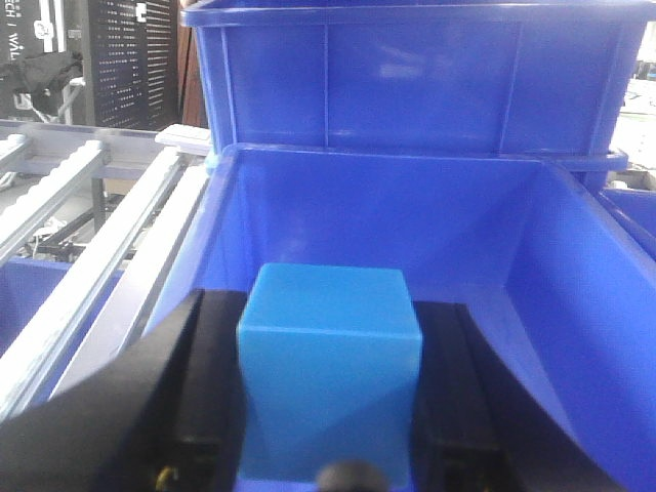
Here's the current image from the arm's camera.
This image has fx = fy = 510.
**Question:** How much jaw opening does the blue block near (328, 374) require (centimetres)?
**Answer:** 3.3

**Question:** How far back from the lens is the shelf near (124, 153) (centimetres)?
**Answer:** 97.6

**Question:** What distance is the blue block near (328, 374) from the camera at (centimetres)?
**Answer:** 9.7

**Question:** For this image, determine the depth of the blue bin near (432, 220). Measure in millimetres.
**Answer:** 559

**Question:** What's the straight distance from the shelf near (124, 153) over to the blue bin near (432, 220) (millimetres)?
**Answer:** 660

